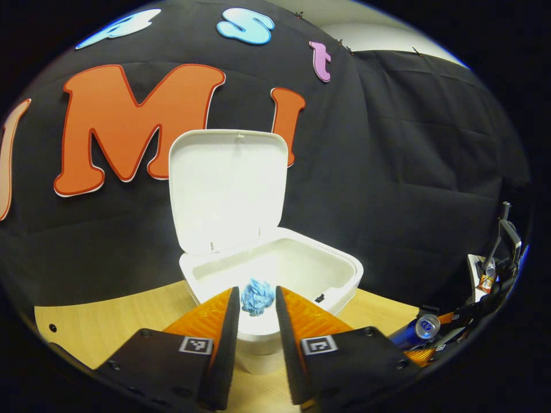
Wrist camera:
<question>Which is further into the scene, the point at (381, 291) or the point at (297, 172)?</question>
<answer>The point at (381, 291)</answer>
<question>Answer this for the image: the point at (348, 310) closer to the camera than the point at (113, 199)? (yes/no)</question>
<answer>No</answer>
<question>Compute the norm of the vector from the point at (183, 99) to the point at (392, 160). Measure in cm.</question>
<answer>68.8 cm</answer>
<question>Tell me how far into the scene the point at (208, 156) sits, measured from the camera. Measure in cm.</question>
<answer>23.1 cm</answer>
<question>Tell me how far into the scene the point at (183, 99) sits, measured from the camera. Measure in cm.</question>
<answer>29.5 cm</answer>
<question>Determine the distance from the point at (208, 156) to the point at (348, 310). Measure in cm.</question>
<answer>52.3 cm</answer>
